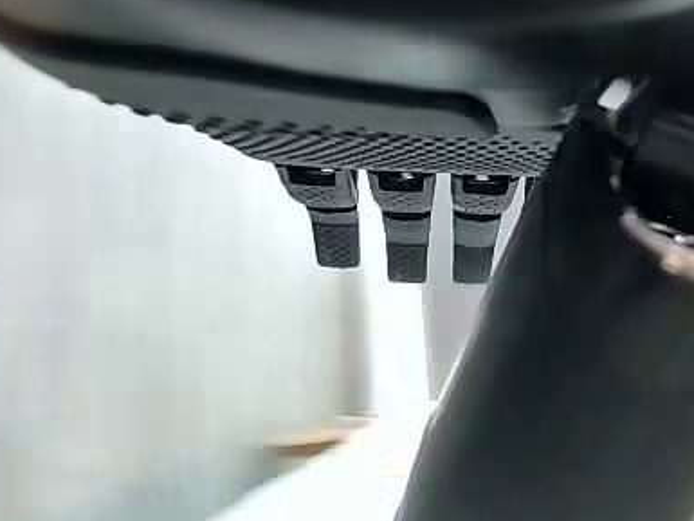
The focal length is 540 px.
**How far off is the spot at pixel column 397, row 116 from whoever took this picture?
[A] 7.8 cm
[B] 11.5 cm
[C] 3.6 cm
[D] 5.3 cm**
[A]

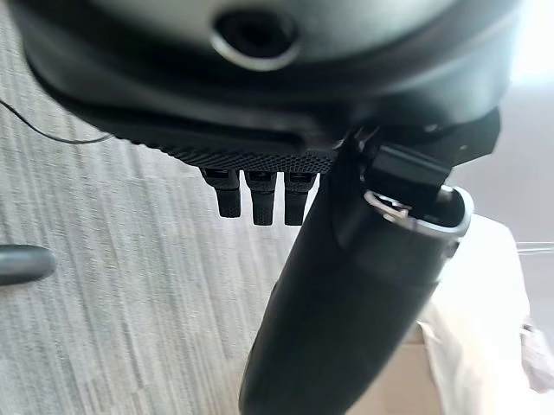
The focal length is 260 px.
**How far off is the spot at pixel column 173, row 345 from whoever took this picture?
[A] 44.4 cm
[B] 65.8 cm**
[B]

